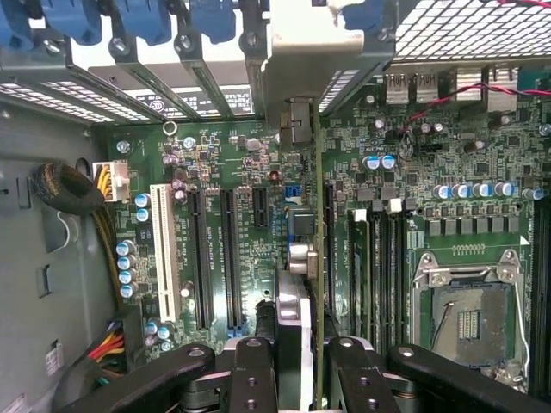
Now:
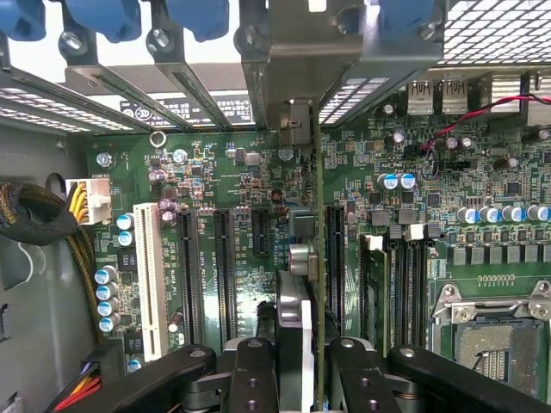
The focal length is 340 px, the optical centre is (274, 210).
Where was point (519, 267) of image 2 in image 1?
[488, 237]
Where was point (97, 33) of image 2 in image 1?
[138, 39]
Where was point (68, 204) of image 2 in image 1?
[96, 182]
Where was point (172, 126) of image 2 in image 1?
[183, 116]
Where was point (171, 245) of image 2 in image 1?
[182, 221]
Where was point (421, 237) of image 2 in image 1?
[400, 209]
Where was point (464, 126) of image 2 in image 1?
[437, 114]
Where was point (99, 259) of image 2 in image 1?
[119, 234]
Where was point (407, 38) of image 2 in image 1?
[367, 39]
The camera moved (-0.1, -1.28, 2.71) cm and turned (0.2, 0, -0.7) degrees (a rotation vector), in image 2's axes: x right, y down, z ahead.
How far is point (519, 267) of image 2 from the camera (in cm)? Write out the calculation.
In image 1: (488, 237)
Lens distortion: small
With the camera's turn undone = (488, 237) rotated by (-0.2, 0, 0.7) degrees = (488, 241)
Shift in x = 488 - 519 = -31 px
Pixels from centre = 488 - 274 = 214 px
Depth = (focal length * move right - pixels from centre * move ahead) / shift = (340 * (-0.1) - 214 * 2.71) / (-31) = (-34 - 579.94) / (-31) = -613.94 / (-31) = 19.8 cm
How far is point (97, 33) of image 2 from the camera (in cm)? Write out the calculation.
In image 1: (138, 39)
Lens distortion: small
With the camera's turn undone = (138, 39) rotated by (-0.2, 0, 0.7) degrees = (140, 39)
Shift in x = 140 - 97 = 43 px
Pixels from centre = 140 - 274 = -134 px
Depth = (focal length * move right - pixels from centre * move ahead) / shift = (340 * (-0.1) - (-134) * 2.71) / 43 = (-34 - (-363.14)) / 43 = 329.14 / 43 = 7.7 cm
